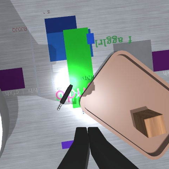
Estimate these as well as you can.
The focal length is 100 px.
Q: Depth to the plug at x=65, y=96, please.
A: About 161 mm
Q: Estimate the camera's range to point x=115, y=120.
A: About 179 mm
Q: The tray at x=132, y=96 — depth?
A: About 181 mm
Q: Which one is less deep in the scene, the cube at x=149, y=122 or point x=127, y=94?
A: The cube at x=149, y=122
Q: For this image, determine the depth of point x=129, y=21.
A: About 177 mm
